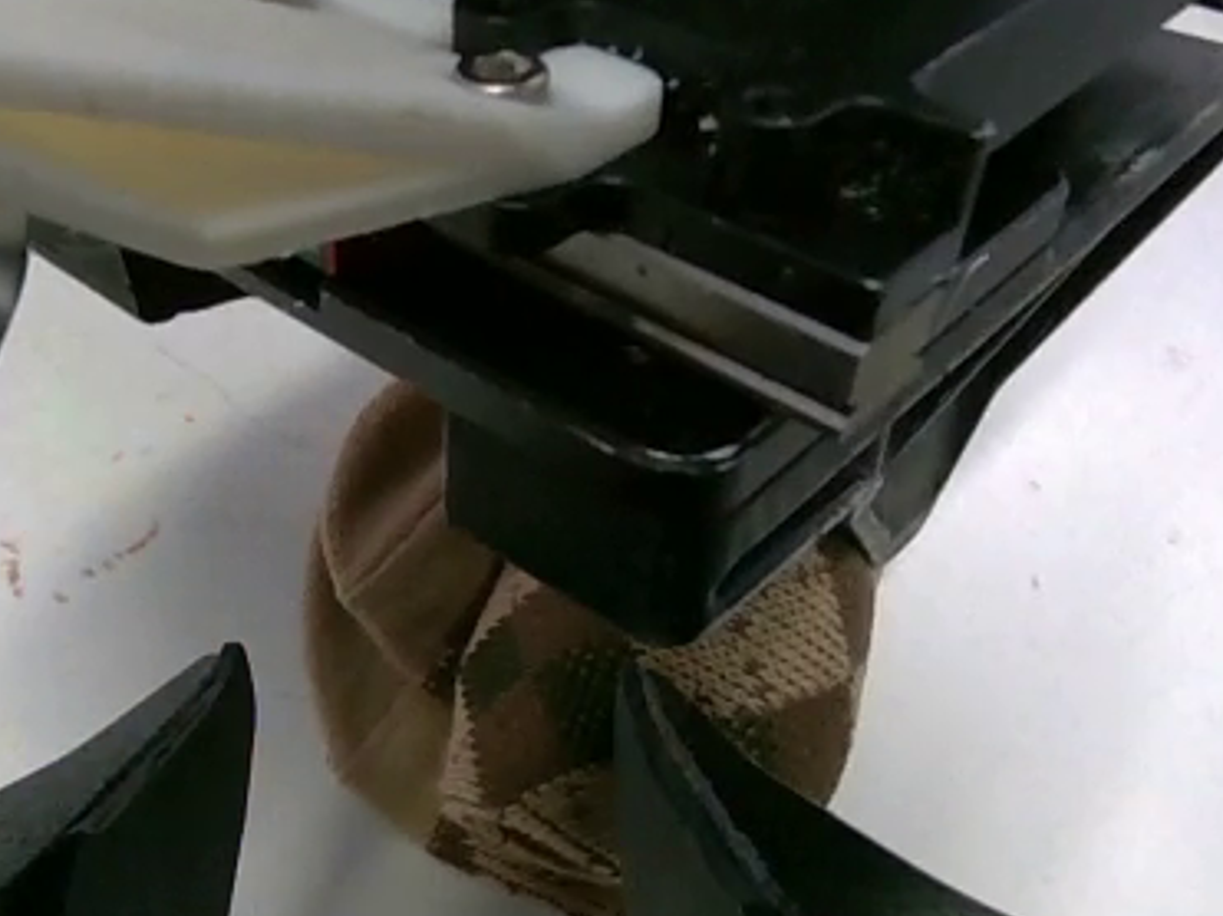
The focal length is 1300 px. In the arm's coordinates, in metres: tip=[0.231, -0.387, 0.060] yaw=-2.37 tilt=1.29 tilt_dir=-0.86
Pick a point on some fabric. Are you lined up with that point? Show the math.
Fabric: at (463, 677)
Spot straight below the gripper: (431, 692)
Gap right in the image ≈ 0.006 m
Gap up in the image ≈ 0.006 m
Image right, in the arm's axes = (cos(yaw), sin(yaw)) = (cos(-2.37), sin(-2.37)) = (-0.717, -0.697)
Image up, in the arm's axes = (-sin(yaw), cos(yaw)) = (0.697, -0.717)
Move = gap right · image right + gap up · image up = 0.006 · (-0.717, -0.697) + 0.006 · (0.697, -0.717) = (0.000, -0.008) m
Target = tip + move = (0.231, -0.387) + (0.000, -0.008) = (0.231, -0.395) m
Distance to move = √(0.000² + (-0.008)²) = 0.008 m
Lined up (within 0.02 m)? 0.008 < 0.02, so yes
